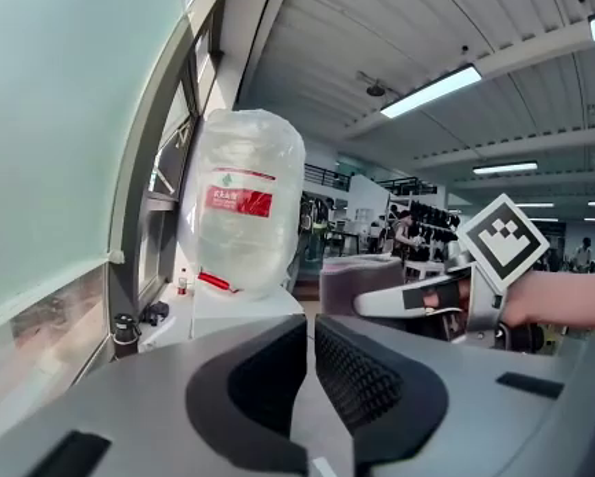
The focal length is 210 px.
**What's the z-distance of the bottle at (239,201) from the camera, in feet?**
~1.5ft

**I want the one farther from the camera, the cloth at (349,281) or the spot at pixel (191,142).**
the spot at pixel (191,142)

**I need to know which of the spot at pixel (426,209) and the spot at pixel (366,336) is farther from the camera.**
the spot at pixel (426,209)

**Is it the spot at pixel (494,167) or the spot at pixel (265,55) that's closer to the camera?**
the spot at pixel (265,55)

**Quick one: depth of the spot at pixel (450,48), in feet?**
~3.8ft

**What is the depth value of the spot at pixel (340,85), in feet?**
~7.1ft

**Judging from the image, how far is the bottle at (239,201) from the cloth at (349,281), in feet?**
~1.1ft

